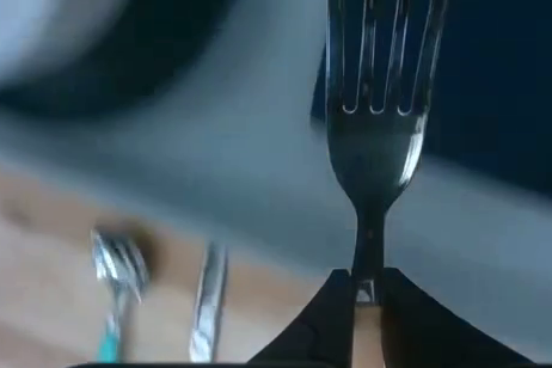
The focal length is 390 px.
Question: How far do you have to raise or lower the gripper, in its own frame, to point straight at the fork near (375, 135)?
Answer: up 3.9 cm

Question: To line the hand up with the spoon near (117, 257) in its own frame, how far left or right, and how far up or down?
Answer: left 13.7 cm, then down 5.0 cm

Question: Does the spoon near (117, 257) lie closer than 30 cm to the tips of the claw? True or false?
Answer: true

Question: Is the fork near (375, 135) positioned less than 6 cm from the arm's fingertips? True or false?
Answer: true

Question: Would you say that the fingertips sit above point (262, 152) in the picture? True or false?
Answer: false

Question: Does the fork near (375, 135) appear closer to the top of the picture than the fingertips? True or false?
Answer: true

